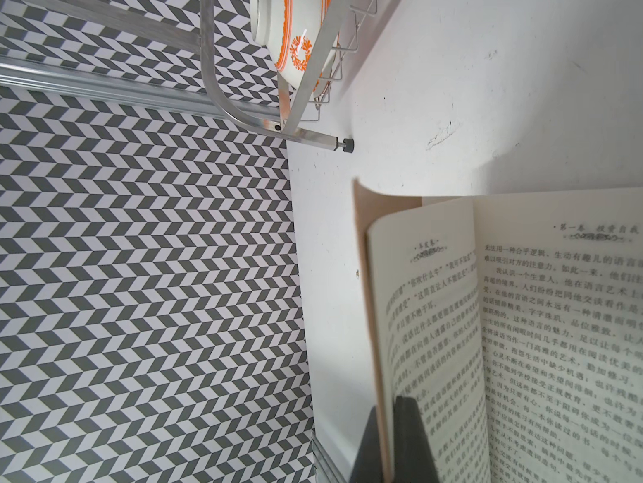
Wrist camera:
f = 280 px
Report the depth value at the spot at pixel <294, 46>. (Unit: mm)
Estimated at 267 mm.

Does the spot at pixel <62, 363> lie beyond 1100 mm of the camera?
Nope

Which sits in front relative to the camera, the spot at pixel <78, 439> or the spot at pixel <283, 425>?
Going with the spot at pixel <78, 439>.

what is distance of the spot at pixel <167, 463> to the camera
(Unit: mm)
Depth: 590 mm.

distance camera the spot at pixel <77, 427>
(Unit: mm)
Estimated at 544 mm.

I need the actual distance from the spot at pixel <167, 463> to the spot at pixel <78, 439>, not the on-screen one. (Unit: mm)
They're about 154 mm apart.

Not the pixel distance, the real one: how far is the spot at pixel <77, 427> from the spot at pixel <62, 363>, in mm?
Straight line: 108 mm.

How far is the spot at pixel <57, 313> from me, looking through this camera, in mm?
Roughly 547 mm from the viewpoint.

